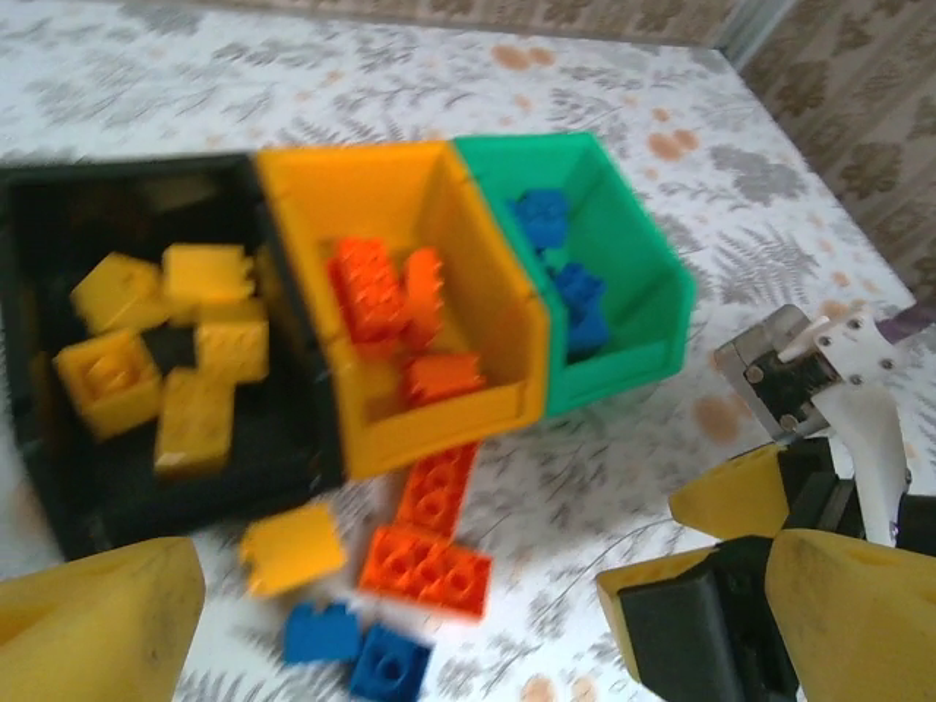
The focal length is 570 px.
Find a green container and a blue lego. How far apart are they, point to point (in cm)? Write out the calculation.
Green container: at (616, 240), depth ≈ 41.1 cm
Blue lego: at (326, 635), depth ≈ 24.8 cm
Offset in the image plane ≈ 26.4 cm
Depth offset = 41.1 - 24.8 = 16.3 cm
Distance = √(offset in the image plane² + depth offset²) = √(26.4² + 16.3²) = 31.0 cm
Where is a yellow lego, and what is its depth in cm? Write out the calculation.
Pixel: (290, 549)
Opposite edges: (249, 564), (336, 535)
Size in pixels = √((336 - 249)² + (564 - 535)²) = 92 px
True size ≈ 4.0 cm
Distance = focal length · true size / size in pixels = 570 · 4.0 / 92 = 24.8 cm
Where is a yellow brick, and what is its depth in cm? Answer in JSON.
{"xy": [196, 417], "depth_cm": 28.4}
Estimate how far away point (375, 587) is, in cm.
27.2
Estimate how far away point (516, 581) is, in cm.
31.8
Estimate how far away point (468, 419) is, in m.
0.312
